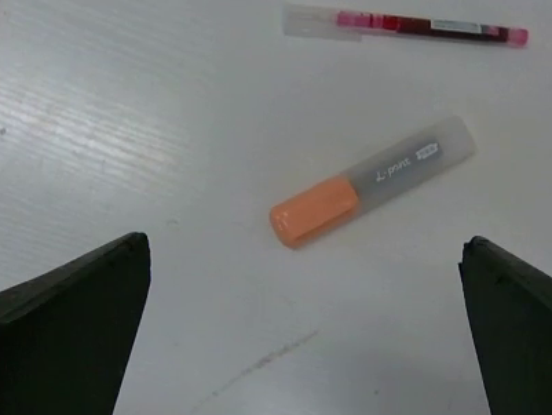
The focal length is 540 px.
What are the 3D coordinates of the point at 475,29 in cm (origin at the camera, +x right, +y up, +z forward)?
(11.4, 10.2, 29.5)

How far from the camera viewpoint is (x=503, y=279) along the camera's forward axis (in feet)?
0.367

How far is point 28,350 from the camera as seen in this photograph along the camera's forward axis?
0.095 metres

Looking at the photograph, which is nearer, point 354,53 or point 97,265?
point 97,265

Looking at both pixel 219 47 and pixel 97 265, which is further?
pixel 219 47

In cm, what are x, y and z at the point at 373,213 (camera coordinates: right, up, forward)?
(5.4, -0.3, 29.3)

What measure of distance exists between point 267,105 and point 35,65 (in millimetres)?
123

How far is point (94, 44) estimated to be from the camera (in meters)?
0.290

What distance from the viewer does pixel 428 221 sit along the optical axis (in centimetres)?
29.4

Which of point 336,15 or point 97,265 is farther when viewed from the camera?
point 336,15

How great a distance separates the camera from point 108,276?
127 millimetres

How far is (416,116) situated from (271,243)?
0.349 ft

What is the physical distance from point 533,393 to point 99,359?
0.294ft

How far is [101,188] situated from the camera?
289 millimetres

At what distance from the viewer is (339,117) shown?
29.3 cm

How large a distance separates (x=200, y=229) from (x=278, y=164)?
0.176 feet

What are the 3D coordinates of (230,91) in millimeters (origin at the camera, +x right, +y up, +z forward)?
(-24, 62, 292)

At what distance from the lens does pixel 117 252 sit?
0.134m

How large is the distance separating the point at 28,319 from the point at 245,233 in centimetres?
19.7

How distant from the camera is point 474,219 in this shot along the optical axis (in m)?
0.295

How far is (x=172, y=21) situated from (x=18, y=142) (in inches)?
4.00
